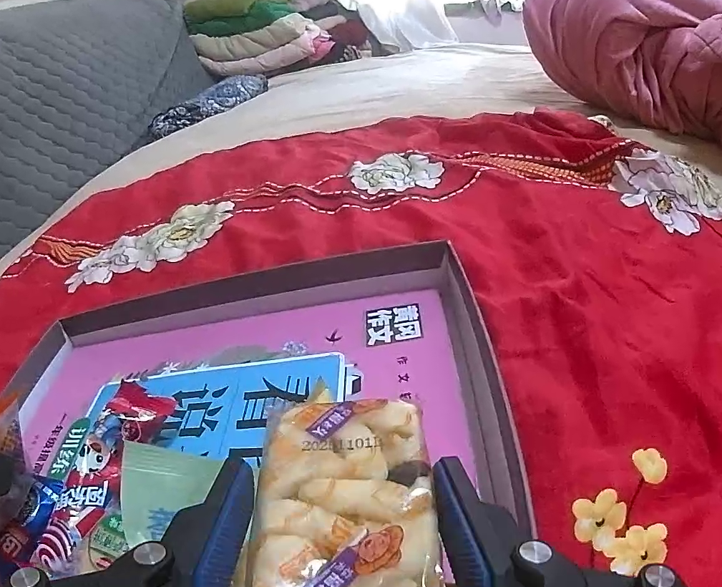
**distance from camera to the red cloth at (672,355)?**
around 183 millimetres

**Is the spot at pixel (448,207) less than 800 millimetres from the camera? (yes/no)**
yes

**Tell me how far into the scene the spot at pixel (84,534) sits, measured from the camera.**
around 137 millimetres

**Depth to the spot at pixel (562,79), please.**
around 615 millimetres

